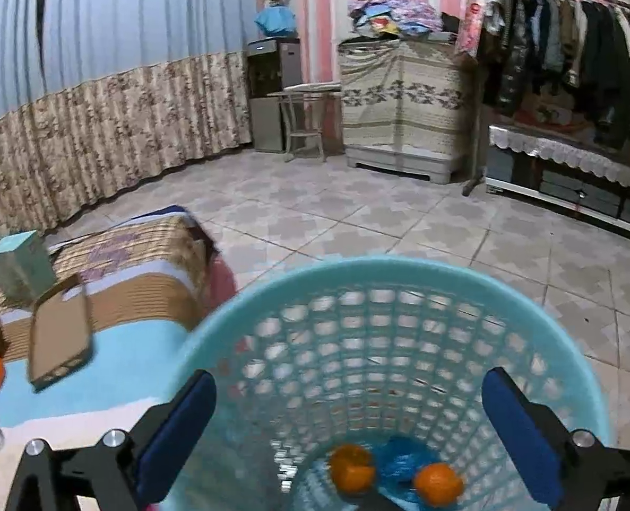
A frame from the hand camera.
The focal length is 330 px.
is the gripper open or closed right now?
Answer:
The gripper is open.
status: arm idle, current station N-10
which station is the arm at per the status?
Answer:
Station N-10
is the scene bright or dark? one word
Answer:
Bright
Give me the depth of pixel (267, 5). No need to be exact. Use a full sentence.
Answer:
The depth at pixel (267, 5) is 2.3 metres.
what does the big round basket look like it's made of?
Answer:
Teal perforated plastic
